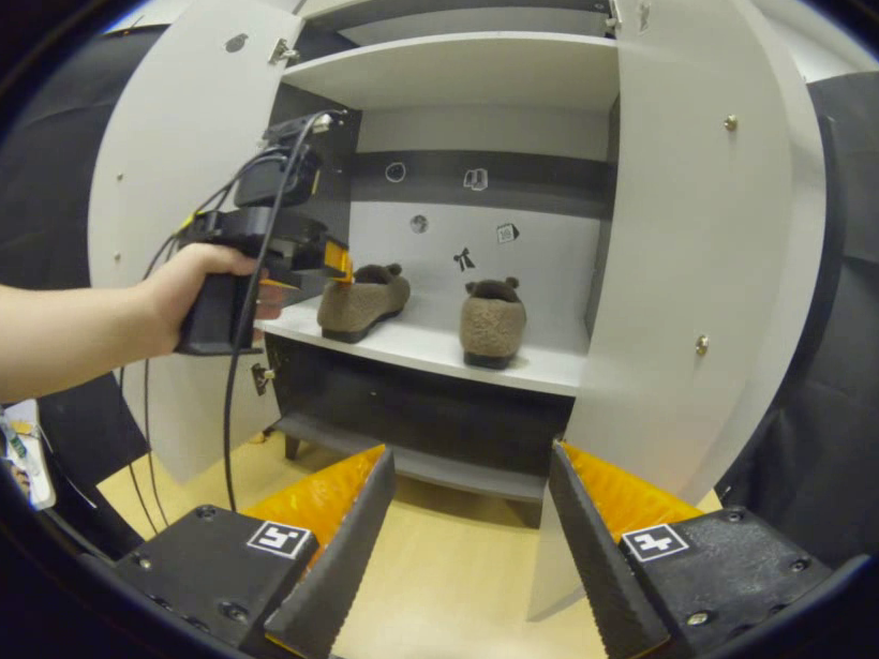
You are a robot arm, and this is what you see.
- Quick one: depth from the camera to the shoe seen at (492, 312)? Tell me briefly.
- About 14.8 in from the camera.
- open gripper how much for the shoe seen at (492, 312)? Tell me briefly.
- I'd estimate 2.8 in.
